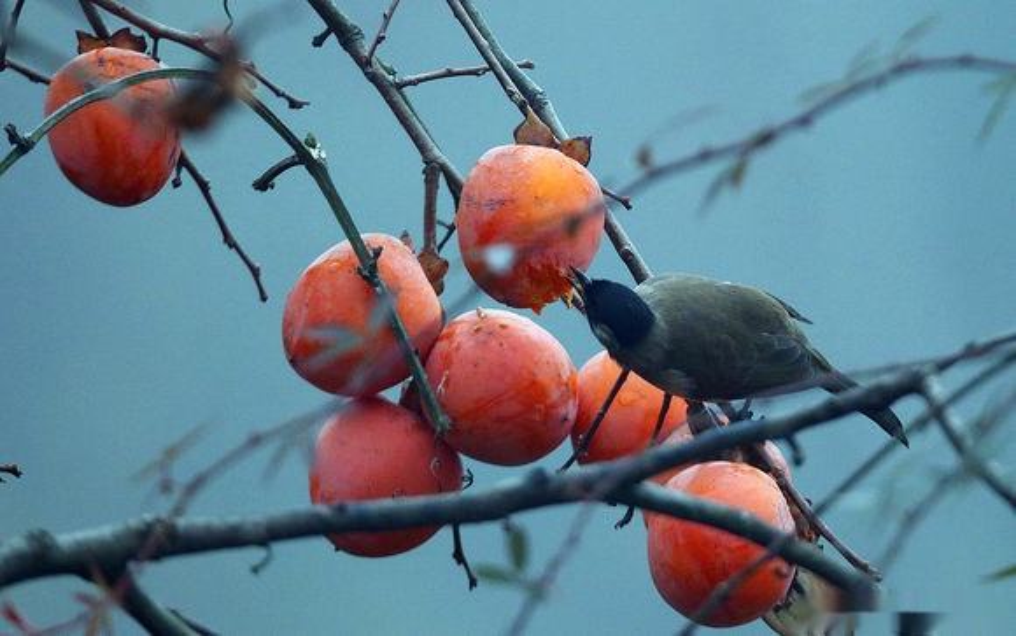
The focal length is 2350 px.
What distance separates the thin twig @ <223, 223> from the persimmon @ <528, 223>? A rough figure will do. About 20 centimetres
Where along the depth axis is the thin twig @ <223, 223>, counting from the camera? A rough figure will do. About 116 centimetres
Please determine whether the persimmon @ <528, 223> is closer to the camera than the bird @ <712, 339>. Yes
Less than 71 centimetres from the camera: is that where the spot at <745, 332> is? No
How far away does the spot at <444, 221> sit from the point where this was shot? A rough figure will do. About 110 centimetres
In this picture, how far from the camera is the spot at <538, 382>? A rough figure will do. About 103 centimetres
